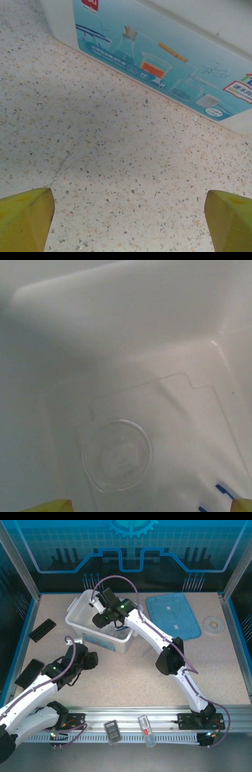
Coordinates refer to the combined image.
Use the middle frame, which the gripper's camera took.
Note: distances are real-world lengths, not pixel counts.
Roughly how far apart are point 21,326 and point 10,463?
9.0cm

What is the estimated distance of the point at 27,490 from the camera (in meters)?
0.208

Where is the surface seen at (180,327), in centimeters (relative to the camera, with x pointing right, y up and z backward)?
(4.9, 5.3, -26.3)

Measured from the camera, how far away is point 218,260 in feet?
0.646

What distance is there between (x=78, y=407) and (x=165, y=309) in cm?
11.8

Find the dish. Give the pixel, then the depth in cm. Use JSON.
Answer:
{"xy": [116, 453], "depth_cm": 25.7}

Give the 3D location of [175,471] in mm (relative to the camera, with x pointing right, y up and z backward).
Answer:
(44, -76, -249)

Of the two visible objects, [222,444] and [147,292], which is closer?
[147,292]

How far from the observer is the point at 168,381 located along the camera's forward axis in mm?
278

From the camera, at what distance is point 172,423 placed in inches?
10.38

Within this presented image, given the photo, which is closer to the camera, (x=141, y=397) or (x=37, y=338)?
(x=37, y=338)

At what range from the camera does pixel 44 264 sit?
164 mm

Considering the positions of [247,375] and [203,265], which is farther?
[247,375]

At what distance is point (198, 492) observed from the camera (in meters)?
0.242

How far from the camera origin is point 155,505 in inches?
9.46

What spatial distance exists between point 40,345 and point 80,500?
13.4cm

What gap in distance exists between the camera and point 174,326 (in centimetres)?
25.9

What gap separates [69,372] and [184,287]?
0.129 meters
